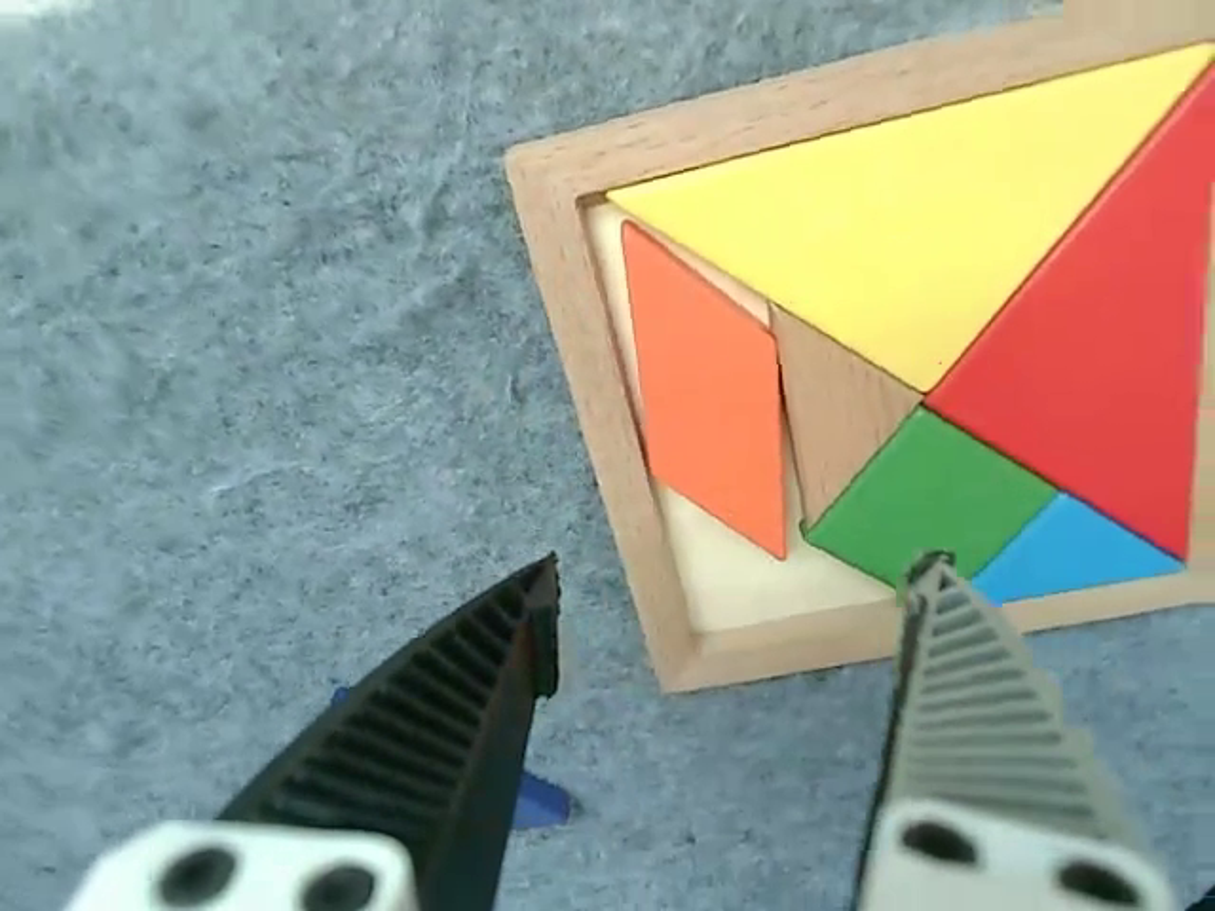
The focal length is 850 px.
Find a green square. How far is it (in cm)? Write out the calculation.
Pixel: (931, 496)
Edge pixels: (876, 577), (990, 447)
Size in the image = sqrt((990 - 876)^2 + (577 - 447)^2) = 173 px
True size: about 3.3 cm
Distance from the camera = focal length * true size / size in the image = 850 * 3.3 / 173 = 16.2 cm
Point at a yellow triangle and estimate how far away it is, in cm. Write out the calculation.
Pixel: (912, 207)
Edge pixels: (909, 116), (966, 345)
Size in the image = sqrt((966 - 909)^2 + (345 - 116)^2) = 236 px
True size: about 4.0 cm
Distance from the camera = focal length * true size / size in the image = 850 * 4.0 / 236 = 14.4 cm
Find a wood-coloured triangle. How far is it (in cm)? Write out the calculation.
Pixel: (836, 409)
Edge pixels: (789, 416), (922, 395)
Size in the image = sqrt((922 - 789)^2 + (416 - 395)^2) = 135 px
True size: about 2.4 cm
Distance from the camera = focal length * true size / size in the image = 850 * 2.4 / 135 = 15.1 cm
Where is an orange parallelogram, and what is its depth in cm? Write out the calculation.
Pixel: (707, 390)
Edge pixels: (639, 395), (781, 383)
Size in the image = sqrt((781 - 639)^2 + (395 - 383)^2) = 143 px
True size: about 2.6 cm
Distance from the camera = focal length * true size / size in the image = 850 * 2.6 / 143 = 15.5 cm
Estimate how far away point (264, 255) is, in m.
0.155
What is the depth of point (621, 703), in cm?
20.3
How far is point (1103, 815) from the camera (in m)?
0.076
